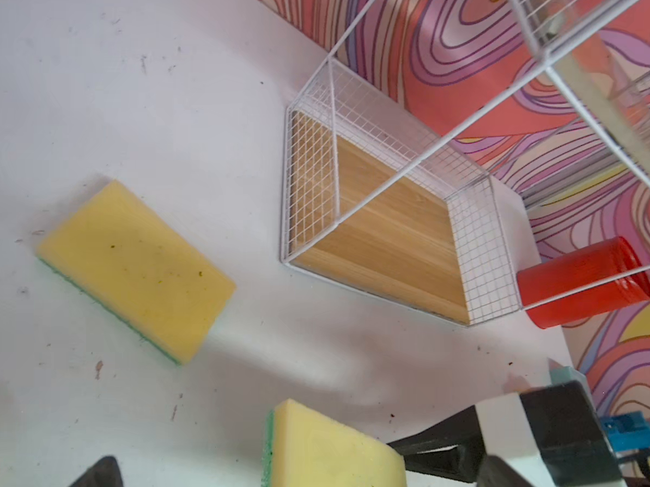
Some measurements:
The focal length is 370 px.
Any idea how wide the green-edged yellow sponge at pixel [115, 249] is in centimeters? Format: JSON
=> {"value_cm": 6.8}
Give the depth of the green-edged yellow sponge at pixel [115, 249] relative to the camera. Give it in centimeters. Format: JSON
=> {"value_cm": 24.5}
